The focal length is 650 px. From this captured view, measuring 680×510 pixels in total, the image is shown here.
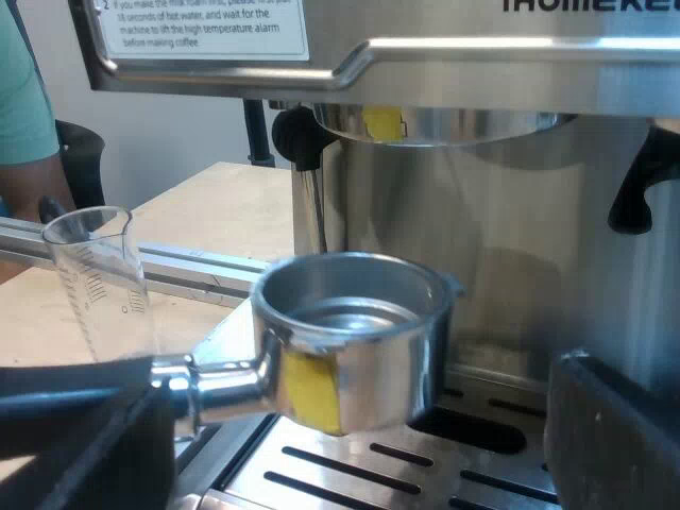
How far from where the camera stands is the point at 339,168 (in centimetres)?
31.4

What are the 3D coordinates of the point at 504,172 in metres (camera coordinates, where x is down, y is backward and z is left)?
(-0.041, -0.281, -0.067)

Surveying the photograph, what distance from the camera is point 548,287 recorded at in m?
0.30

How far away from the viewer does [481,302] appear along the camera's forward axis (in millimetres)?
315

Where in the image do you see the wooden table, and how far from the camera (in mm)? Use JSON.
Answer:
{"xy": [211, 213], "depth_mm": 685}

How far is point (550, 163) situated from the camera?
0.27 m

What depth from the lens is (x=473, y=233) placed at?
0.30m

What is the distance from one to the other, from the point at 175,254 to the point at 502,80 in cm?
43.9

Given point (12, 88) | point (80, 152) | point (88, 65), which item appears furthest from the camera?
point (80, 152)

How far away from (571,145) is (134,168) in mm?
1303

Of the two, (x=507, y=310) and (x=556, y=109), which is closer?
(x=556, y=109)

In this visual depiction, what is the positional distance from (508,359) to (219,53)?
21.0 centimetres

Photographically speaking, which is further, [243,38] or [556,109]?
[243,38]

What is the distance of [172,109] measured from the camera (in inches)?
52.12

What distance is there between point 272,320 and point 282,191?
1.840ft

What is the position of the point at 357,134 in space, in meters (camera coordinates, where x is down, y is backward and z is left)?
(-0.040, -0.196, -0.002)

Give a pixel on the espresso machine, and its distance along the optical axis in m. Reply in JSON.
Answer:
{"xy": [499, 65], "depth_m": 0.151}

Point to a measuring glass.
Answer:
(97,276)

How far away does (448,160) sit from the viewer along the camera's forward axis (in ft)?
0.95

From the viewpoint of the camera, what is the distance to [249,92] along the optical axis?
185 millimetres

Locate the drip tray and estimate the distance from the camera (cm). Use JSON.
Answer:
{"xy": [425, 469], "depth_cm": 27.9}
